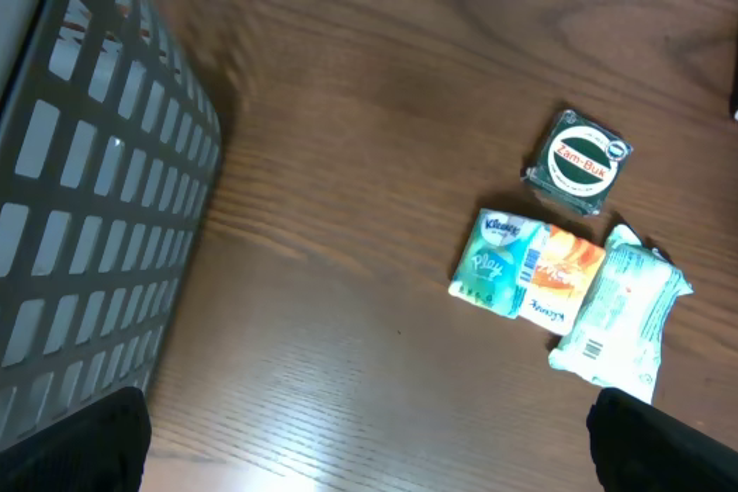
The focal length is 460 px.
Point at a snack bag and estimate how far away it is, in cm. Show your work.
Pixel: (609, 350)
Endpoints: (597, 385), (649, 251)
Apparent size = √((649 - 597)² + (385 - 251)²) = 144 px
True size ≈ 11.1 cm
Distance from the camera = focal length · true size / apparent size = 460 · 11.1 / 144 = 35.5 cm
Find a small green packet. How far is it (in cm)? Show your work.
Pixel: (584, 153)
Endpoints: (557, 199), (600, 127)
Apparent size = √((600 - 557)² + (199 - 127)²) = 84 px
True size ≈ 6.6 cm
Distance from the camera = focal length · true size / apparent size = 460 · 6.6 / 84 = 36.1 cm
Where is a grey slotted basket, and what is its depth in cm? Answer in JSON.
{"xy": [44, 297], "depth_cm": 18.8}
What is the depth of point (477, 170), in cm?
38.4
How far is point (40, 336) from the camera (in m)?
0.192
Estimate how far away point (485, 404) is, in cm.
37.7
